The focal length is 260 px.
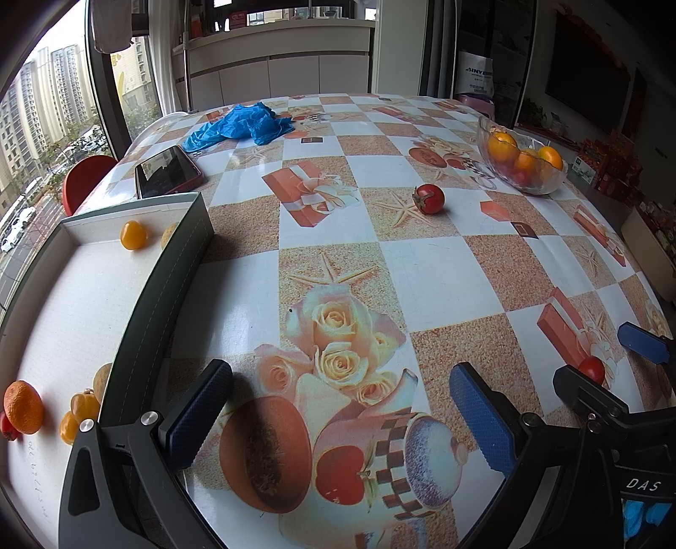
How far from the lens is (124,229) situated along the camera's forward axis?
0.479 feet

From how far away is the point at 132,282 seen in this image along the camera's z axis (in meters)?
0.140

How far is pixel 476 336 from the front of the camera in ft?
0.409

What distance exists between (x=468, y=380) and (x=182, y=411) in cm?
10.5

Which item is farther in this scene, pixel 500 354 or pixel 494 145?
pixel 494 145

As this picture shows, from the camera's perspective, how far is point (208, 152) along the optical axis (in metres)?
0.272

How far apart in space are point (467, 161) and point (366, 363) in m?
0.274

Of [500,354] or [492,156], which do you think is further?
[492,156]

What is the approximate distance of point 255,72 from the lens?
1026 millimetres

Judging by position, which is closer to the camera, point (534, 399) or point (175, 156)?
point (534, 399)

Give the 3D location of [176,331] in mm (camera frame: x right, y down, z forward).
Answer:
(-92, 24, 124)

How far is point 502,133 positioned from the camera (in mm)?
207

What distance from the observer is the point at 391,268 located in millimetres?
152

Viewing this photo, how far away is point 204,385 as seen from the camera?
8.4 centimetres

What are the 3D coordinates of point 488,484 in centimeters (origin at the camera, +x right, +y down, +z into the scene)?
(6.6, 8.7, 7.8)

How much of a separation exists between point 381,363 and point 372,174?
0.571 ft

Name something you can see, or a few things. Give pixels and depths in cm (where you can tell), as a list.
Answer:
- red chair (87, 180)
- phone (169, 172): 22.6 cm
- shallow green-sided box (169, 270): 11.8 cm
- red tomato (429, 199): 17.2 cm
- crumpled blue plastic bag (241, 126): 26.8 cm

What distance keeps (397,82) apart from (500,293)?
152.6 centimetres
